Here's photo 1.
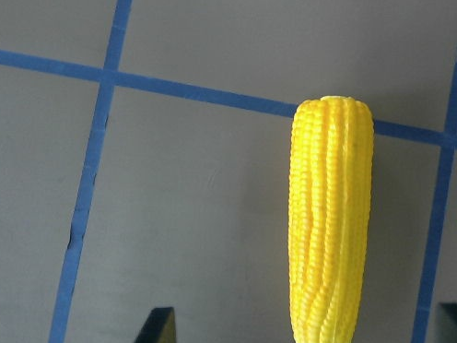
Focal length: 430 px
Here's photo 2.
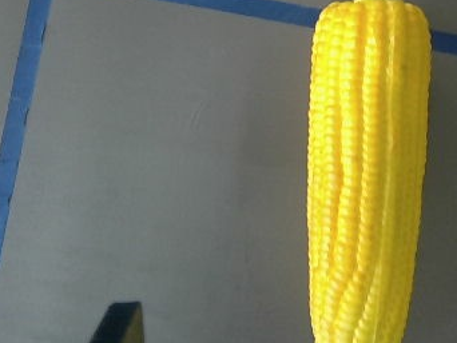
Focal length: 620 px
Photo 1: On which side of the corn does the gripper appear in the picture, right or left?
left
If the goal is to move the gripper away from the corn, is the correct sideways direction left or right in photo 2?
left
